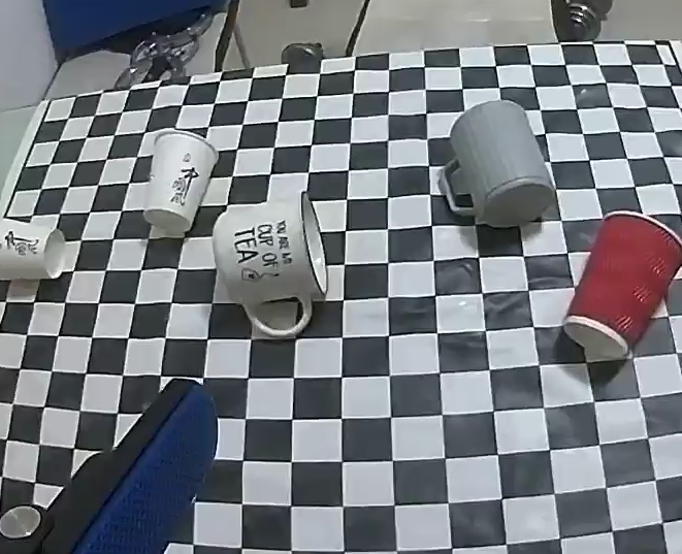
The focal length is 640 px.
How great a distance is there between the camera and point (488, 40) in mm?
1219

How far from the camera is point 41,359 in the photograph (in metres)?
0.63

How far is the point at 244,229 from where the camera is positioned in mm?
560

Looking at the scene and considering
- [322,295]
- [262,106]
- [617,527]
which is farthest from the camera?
[262,106]

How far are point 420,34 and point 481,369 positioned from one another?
90.3 cm

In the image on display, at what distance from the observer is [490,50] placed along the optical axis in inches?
29.82

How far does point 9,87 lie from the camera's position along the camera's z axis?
1185 mm

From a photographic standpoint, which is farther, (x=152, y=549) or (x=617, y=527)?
(x=617, y=527)

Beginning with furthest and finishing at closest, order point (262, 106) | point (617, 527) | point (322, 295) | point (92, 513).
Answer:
point (262, 106)
point (322, 295)
point (617, 527)
point (92, 513)

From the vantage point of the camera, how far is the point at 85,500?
0.283 feet

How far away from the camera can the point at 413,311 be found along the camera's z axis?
59.7 cm

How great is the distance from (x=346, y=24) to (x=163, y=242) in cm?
147.5

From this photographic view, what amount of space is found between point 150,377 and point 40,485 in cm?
16.5

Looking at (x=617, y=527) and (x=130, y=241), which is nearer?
(x=617, y=527)

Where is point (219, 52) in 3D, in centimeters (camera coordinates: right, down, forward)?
(-27.6, -46.9, 130.1)

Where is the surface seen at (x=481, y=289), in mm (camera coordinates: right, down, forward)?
(132, 12, 597)

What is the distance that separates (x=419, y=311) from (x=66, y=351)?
371mm

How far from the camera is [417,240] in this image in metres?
0.63

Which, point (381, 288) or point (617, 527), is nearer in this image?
point (617, 527)

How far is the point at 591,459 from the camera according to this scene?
50.1cm

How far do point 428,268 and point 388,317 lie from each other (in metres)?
0.06

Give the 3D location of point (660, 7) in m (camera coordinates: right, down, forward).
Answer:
(1.056, -0.907, 1.822)

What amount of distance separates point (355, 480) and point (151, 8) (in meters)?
1.20
